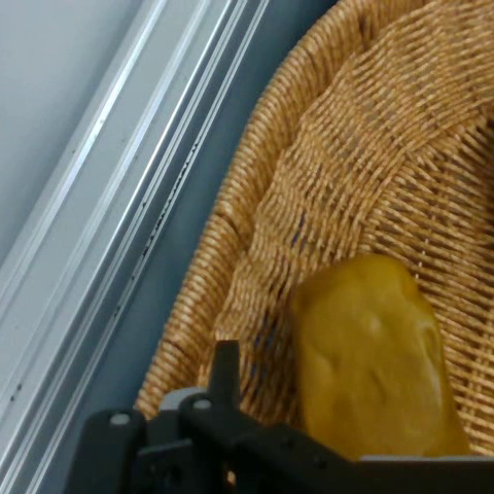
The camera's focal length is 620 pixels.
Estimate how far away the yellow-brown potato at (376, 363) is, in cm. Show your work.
True size ≈ 5.1 cm
Edges: (297, 384), (443, 347)
Apparent size = √((443 - 297)² + (384 - 347)²) = 151 px
Depth = focal length × true size / apparent size = 620 × 5.1 / 151 = 20.9 cm
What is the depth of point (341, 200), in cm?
27.0
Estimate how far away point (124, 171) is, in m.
0.374
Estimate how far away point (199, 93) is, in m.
0.396
